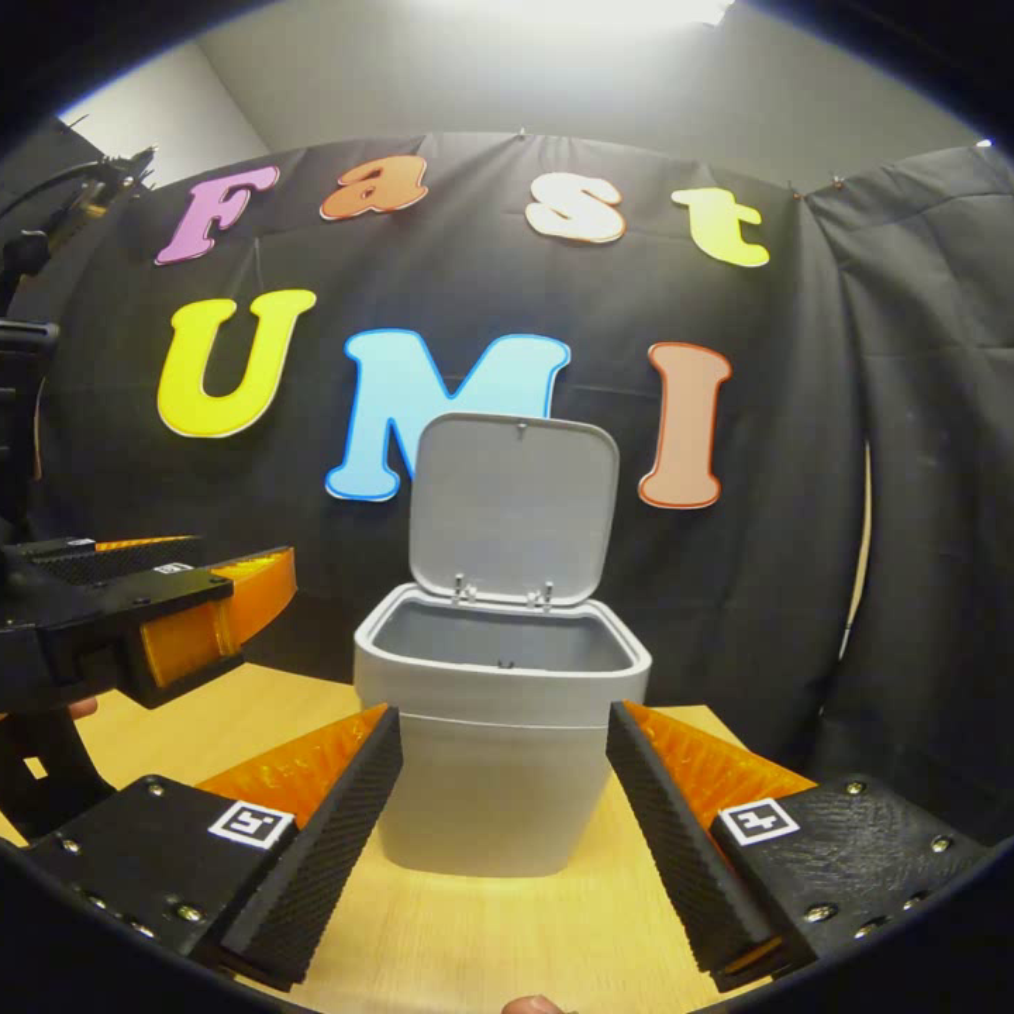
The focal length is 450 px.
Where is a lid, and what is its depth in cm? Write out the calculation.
Location: (516, 476)
Edges: (411, 502), (612, 517)
Size in pixels = sqrt((612 - 411)^2 + (517 - 502)^2) = 202 px
True size ≈ 19.6 cm
Distance from the camera = focal length * true size / size in pixels = 450 * 19.6 / 202 = 43.7 cm
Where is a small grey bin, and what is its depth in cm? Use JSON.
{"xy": [496, 755], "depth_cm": 26.7}
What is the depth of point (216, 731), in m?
0.45
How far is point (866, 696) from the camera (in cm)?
53.0
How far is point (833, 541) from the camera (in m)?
0.65
